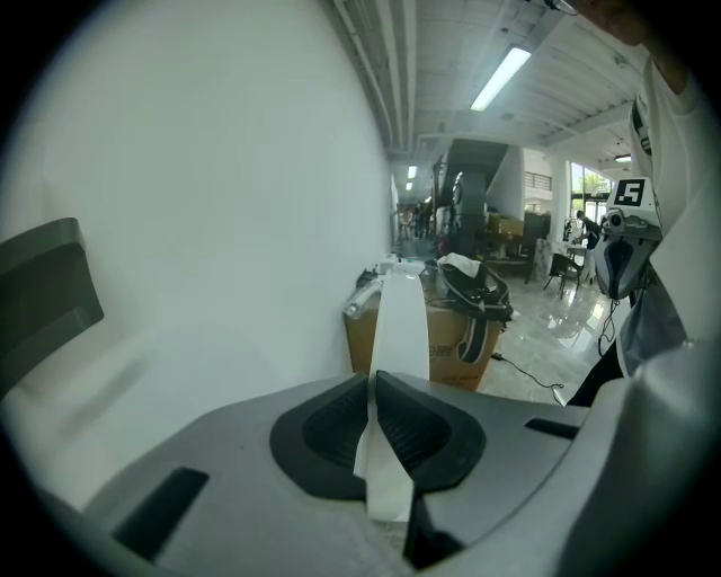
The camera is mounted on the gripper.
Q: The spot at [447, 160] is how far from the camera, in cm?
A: The camera is 300.5 cm from the spot at [447, 160].
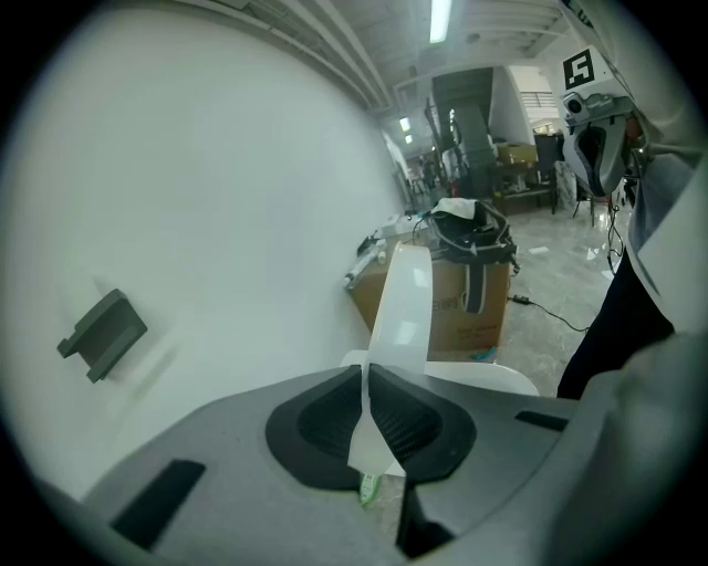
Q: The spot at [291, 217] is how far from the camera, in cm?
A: The camera is 64.2 cm from the spot at [291, 217].
